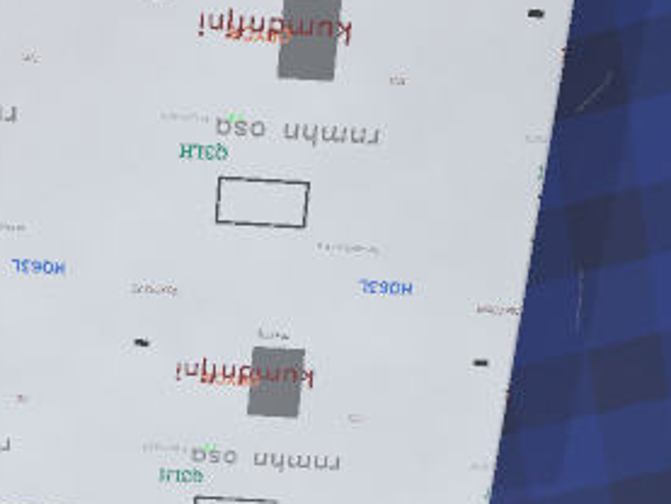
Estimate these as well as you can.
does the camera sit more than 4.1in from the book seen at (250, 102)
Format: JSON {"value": true}
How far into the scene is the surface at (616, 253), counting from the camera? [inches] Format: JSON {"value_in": 10.4}
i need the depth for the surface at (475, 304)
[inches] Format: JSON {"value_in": 9.5}
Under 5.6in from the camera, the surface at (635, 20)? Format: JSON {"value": false}
